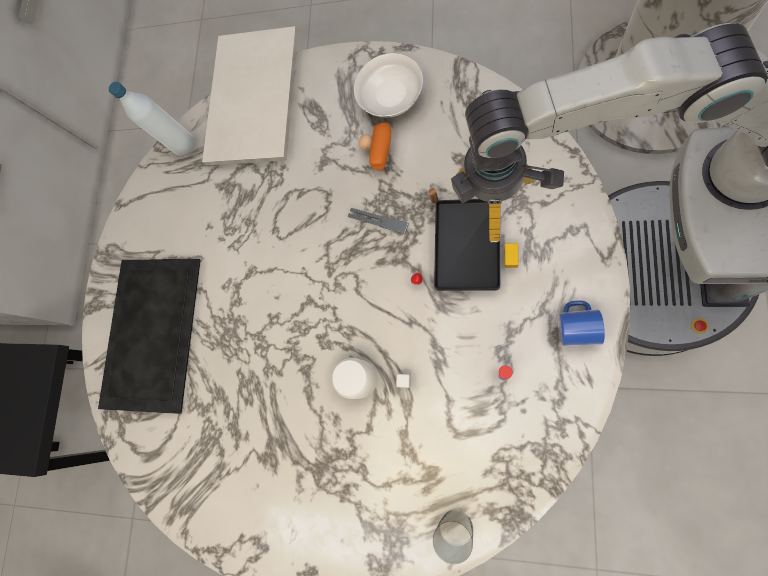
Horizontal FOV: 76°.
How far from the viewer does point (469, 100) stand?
1.235m

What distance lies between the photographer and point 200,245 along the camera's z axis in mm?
1309

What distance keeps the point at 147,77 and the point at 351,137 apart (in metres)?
1.813

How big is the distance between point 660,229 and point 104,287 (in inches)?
67.05

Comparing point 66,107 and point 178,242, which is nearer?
point 178,242

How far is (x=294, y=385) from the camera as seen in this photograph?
1.171 m

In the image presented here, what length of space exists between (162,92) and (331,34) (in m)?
0.911

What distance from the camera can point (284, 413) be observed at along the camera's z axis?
116.1 cm

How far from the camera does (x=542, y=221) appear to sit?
3.709 feet

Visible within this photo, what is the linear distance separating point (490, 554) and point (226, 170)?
44.96 inches

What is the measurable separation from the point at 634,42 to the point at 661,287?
0.835 metres

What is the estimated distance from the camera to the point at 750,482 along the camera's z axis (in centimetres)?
160.4

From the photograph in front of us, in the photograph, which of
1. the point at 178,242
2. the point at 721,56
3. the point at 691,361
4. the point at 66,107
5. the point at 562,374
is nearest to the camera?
the point at 721,56

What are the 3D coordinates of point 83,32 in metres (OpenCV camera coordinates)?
(-1.444, -1.227, 2.343)

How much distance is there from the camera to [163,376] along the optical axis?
1.235 meters

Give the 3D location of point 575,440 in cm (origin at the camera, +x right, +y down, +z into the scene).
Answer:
(40.0, 31.8, 101.8)

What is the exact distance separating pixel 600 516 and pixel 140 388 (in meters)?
1.523

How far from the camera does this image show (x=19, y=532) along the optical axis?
83.32 inches

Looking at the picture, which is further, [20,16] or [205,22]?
[205,22]

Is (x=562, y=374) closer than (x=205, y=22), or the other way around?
(x=562, y=374)

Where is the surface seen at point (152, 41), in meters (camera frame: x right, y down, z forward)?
(-1.216, -1.295, 2.563)

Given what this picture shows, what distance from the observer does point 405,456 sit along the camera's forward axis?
108.2 cm

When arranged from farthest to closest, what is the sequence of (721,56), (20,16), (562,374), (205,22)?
1. (205,22)
2. (20,16)
3. (562,374)
4. (721,56)
